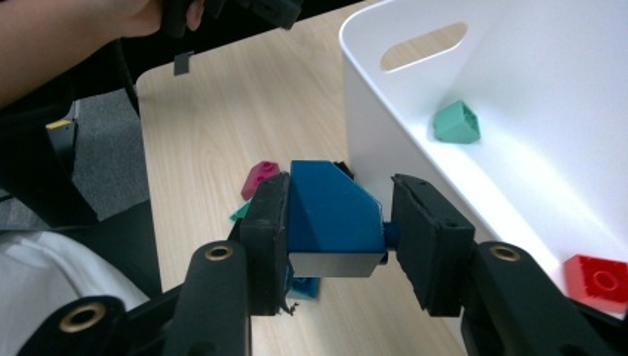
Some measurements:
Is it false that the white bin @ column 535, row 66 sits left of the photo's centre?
yes
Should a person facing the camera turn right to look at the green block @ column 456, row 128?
no
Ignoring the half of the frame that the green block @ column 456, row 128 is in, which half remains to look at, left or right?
left
